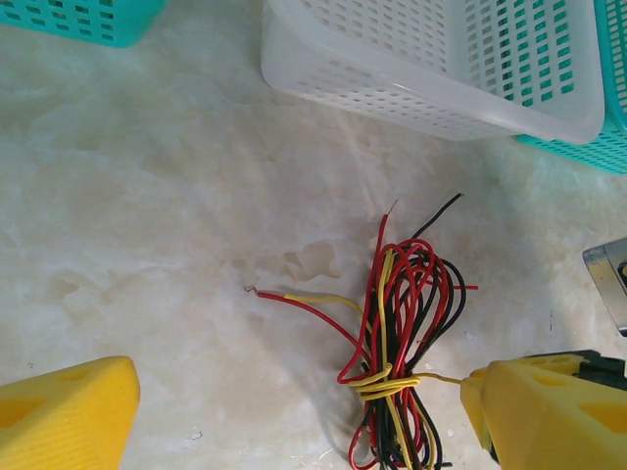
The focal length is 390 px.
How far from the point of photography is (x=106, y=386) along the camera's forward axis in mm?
82

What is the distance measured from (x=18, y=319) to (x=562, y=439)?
226mm

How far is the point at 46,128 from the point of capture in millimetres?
209

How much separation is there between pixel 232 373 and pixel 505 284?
0.263 metres

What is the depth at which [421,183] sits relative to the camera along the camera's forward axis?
1.079 feet

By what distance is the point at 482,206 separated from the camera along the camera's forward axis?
0.359m

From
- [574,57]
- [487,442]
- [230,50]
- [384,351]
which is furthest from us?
[574,57]

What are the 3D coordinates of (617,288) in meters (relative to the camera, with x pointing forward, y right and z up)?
(0.162, 0.132, -0.021)

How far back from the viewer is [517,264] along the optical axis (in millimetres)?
369

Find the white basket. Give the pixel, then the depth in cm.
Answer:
[431,59], 34.7 cm

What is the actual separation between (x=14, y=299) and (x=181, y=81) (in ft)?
0.518

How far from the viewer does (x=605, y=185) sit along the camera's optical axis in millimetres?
469

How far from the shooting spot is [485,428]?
0.651 feet

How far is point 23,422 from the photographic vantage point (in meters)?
0.063

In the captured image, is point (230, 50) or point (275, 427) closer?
point (275, 427)

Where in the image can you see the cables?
(407, 323)

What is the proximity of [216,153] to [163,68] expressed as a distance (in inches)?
2.46

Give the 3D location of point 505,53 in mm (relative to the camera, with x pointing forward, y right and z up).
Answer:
(348, 181, 169)

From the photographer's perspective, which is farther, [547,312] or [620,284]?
[547,312]
